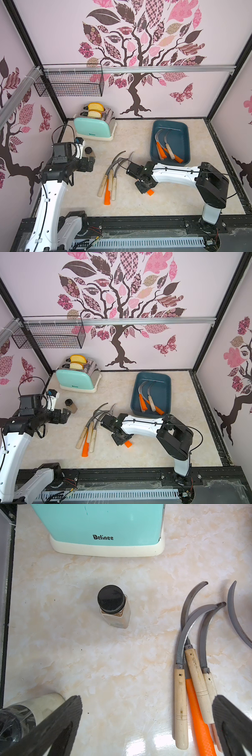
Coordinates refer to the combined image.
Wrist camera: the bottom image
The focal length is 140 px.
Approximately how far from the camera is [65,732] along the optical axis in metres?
0.093

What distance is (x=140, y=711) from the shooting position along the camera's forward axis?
279 millimetres

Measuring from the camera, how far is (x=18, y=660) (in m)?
0.326

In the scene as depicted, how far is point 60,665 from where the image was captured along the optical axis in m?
0.315

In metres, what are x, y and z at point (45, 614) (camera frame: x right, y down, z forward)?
(-0.177, -0.033, 0.343)

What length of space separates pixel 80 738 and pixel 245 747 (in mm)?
293

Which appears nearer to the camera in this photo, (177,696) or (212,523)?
(177,696)

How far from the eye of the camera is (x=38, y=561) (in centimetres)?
37.6

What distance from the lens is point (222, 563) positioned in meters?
0.328

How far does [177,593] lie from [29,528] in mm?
417

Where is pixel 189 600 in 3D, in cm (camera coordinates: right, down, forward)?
(15.2, -6.7, 31.5)

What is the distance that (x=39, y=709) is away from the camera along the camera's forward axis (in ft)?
0.760

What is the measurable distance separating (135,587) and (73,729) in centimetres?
28.9

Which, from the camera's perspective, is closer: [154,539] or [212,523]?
[154,539]

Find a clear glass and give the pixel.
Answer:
(8, 722)

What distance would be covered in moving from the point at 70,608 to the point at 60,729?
285mm

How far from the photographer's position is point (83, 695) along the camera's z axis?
0.297 metres

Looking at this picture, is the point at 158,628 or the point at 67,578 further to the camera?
the point at 67,578
